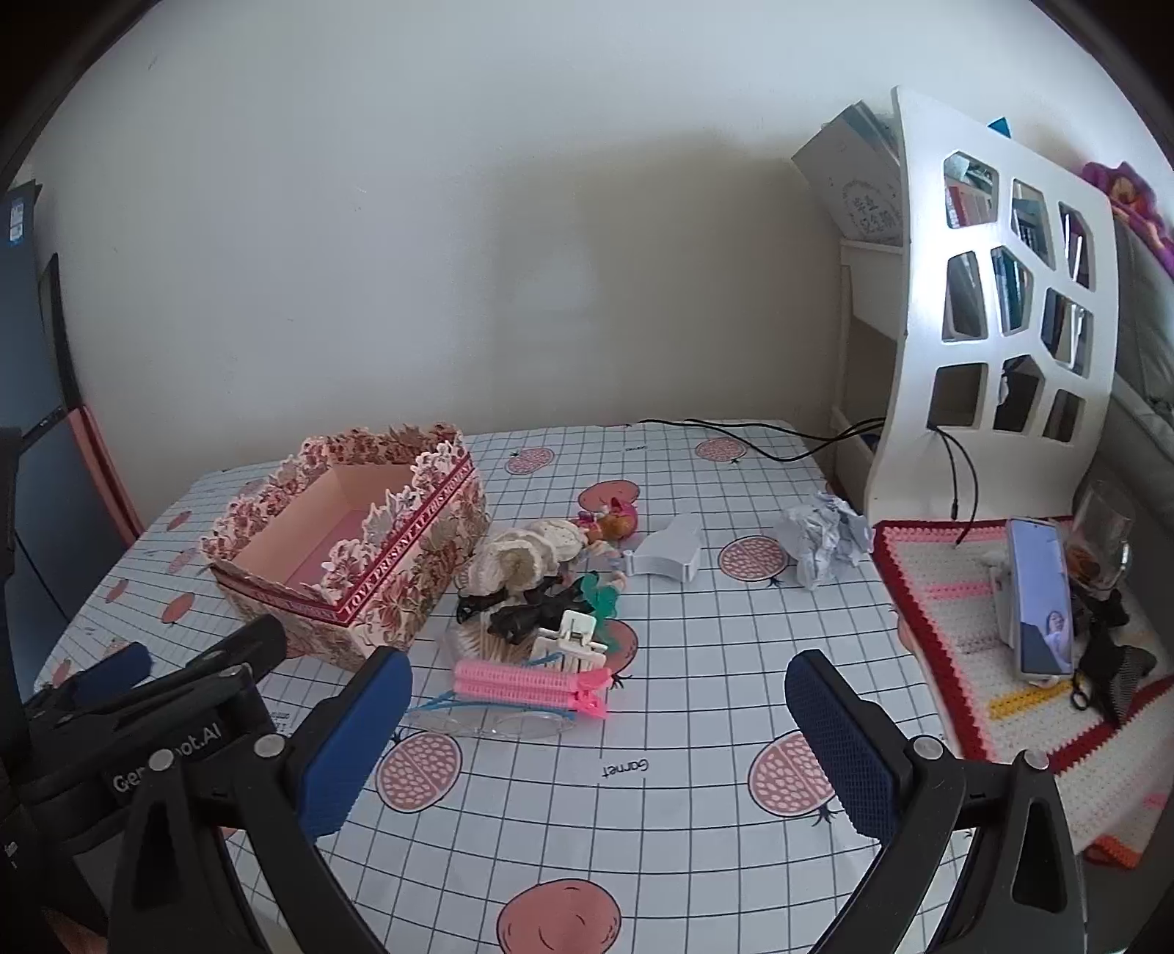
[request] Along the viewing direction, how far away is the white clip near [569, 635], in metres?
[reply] Its depth is about 0.302 m.
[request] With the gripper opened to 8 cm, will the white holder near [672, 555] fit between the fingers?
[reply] yes
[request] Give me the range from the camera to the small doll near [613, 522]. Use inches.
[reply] Approximately 16.9 in.
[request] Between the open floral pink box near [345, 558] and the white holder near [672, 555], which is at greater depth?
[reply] I'd go with the white holder.
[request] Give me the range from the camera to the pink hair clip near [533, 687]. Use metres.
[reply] 0.283 m.
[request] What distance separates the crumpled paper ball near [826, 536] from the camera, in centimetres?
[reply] About 33.6 cm.
